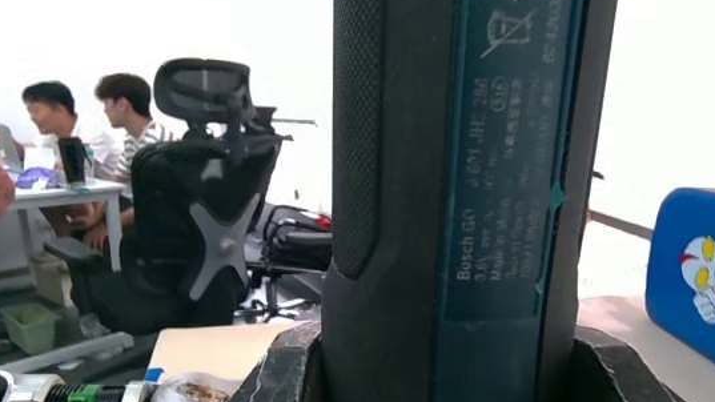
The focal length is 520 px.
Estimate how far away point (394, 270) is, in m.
0.06
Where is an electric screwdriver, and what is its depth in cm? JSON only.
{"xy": [470, 65], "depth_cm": 5.6}
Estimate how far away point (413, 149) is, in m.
0.06
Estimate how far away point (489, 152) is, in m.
0.06
